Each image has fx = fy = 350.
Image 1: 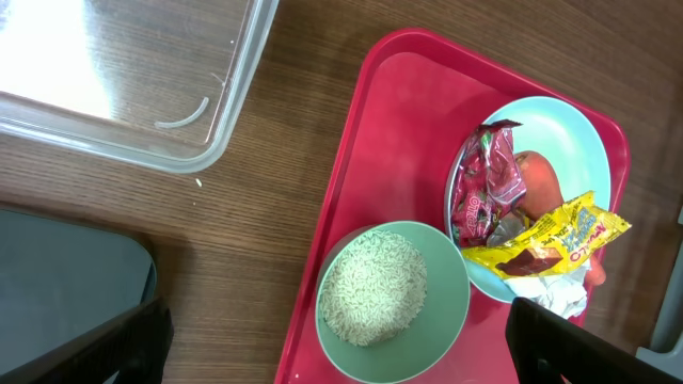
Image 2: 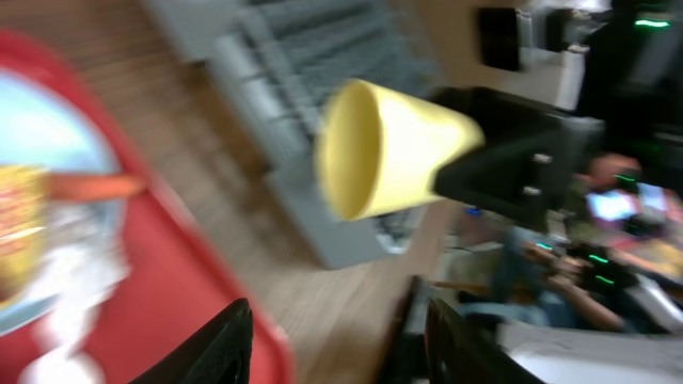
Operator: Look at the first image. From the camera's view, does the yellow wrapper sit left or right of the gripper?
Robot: right
